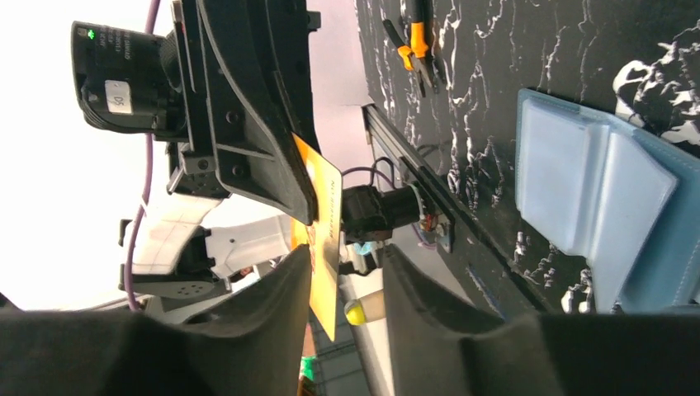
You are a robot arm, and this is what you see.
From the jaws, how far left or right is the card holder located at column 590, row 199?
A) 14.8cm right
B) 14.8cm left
A) 14.8cm right
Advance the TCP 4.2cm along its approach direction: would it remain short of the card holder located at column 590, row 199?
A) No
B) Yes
B) Yes
